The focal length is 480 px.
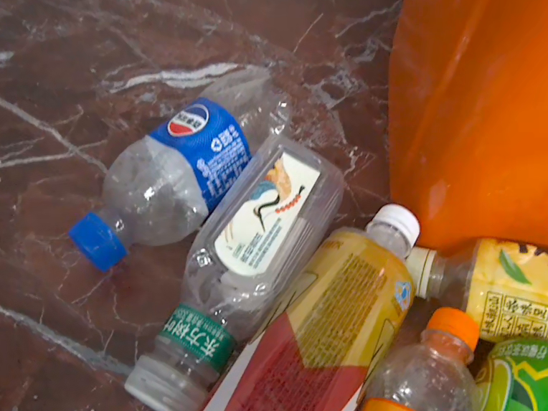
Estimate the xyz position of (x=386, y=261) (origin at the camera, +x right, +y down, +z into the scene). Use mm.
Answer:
(63, 30, 262)

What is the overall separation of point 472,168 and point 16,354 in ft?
0.898

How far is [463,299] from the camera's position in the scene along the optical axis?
27.9cm

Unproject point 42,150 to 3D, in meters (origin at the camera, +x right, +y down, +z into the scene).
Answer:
(-0.156, -0.032, 0.357)

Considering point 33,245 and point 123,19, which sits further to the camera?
point 123,19

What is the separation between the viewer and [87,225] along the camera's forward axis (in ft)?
0.947

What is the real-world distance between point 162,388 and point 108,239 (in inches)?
3.55

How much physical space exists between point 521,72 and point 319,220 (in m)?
0.128

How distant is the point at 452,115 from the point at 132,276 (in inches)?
8.38

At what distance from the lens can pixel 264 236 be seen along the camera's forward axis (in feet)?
0.879

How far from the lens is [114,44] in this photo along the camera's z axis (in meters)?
0.416

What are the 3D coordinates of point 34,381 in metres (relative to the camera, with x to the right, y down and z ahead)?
(-0.133, 0.094, 0.277)

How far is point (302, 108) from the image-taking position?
0.402 metres

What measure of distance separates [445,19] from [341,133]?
0.424 feet

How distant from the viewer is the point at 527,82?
205 mm

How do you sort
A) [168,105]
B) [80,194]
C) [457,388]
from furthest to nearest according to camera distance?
[168,105]
[80,194]
[457,388]

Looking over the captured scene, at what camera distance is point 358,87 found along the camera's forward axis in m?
0.420

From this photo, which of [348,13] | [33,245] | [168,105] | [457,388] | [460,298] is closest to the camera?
[457,388]

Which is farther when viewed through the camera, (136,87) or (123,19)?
(123,19)

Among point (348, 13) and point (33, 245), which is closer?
point (33, 245)

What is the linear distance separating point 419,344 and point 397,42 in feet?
0.857

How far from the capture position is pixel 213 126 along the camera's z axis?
0.307m

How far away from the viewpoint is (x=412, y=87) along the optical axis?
1.118ft
